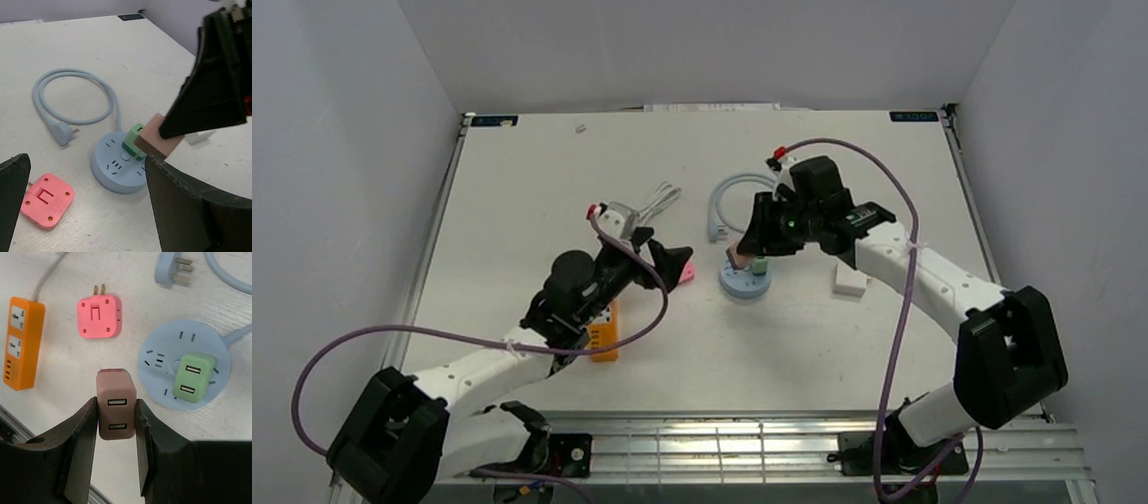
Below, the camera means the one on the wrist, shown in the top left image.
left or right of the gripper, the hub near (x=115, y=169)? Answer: Going by the photo, right.
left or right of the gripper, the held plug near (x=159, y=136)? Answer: Going by the photo, right.
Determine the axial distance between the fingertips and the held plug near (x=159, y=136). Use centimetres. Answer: I'd say 7.2 centimetres.
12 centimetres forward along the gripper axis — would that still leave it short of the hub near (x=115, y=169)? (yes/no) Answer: No.
